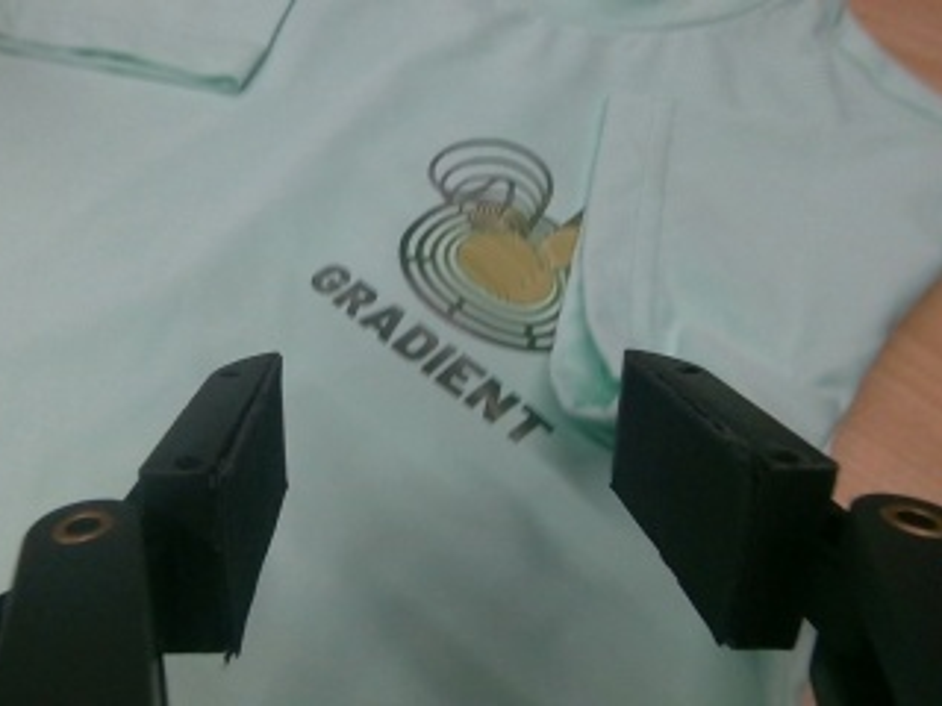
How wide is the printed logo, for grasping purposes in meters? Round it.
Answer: ~0.04 m.
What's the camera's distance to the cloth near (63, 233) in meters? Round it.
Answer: ~0.17 m.
